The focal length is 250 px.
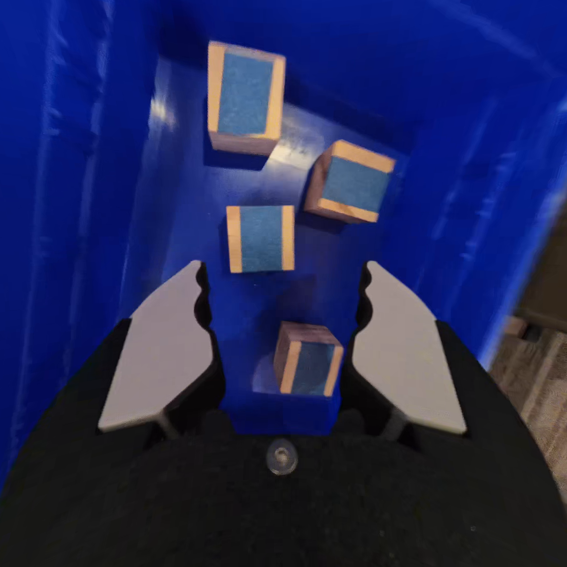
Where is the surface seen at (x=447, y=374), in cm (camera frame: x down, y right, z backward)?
(2.5, 4.5, -7.0)

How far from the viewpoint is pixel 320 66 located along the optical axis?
151 mm

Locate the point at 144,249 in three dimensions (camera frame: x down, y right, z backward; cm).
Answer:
(-2.3, -9.6, -17.7)

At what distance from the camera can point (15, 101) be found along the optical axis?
79 millimetres

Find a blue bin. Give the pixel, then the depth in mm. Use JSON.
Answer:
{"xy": [80, 174], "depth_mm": 114}

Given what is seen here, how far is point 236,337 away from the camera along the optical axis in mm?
206

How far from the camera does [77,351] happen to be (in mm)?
139

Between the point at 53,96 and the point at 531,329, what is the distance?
167.0 centimetres

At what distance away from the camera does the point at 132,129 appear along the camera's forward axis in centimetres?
14.4

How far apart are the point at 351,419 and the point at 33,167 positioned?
13.1 centimetres

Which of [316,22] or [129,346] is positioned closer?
[129,346]

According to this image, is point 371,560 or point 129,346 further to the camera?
point 129,346

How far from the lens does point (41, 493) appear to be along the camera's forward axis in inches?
1.89

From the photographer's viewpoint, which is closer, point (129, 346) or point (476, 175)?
point (129, 346)

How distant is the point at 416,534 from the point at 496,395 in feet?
0.138

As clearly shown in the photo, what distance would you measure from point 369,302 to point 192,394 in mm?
67

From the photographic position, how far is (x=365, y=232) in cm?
20.5

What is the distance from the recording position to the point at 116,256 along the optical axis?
0.159m
